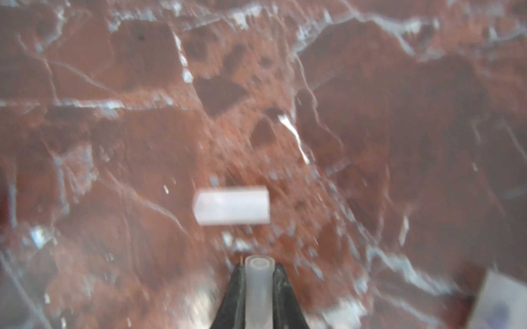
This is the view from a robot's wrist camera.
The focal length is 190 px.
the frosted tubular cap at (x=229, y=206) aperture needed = 0.7 inches
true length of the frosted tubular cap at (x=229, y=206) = 1.6 inches
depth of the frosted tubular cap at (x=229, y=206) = 3.8 inches
